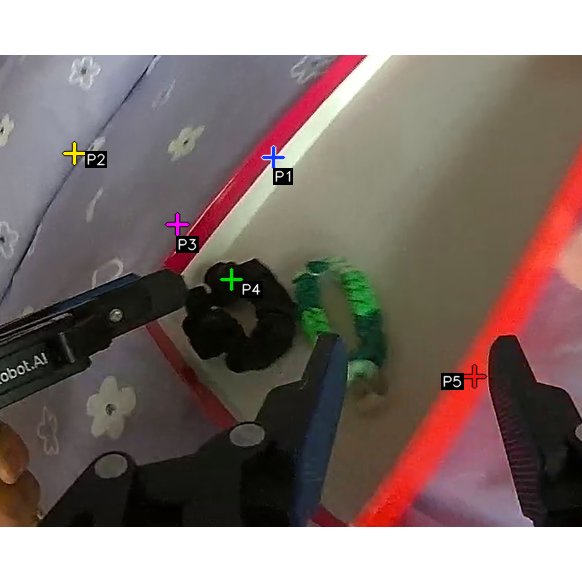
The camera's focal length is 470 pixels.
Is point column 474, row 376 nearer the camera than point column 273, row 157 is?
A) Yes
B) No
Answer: A
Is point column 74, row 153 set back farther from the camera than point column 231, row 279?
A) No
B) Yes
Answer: B
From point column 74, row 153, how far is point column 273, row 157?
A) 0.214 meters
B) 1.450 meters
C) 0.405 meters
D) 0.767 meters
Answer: C
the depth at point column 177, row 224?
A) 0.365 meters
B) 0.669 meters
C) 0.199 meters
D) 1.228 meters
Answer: A
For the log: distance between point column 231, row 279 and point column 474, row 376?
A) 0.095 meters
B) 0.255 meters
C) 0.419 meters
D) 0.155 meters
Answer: D
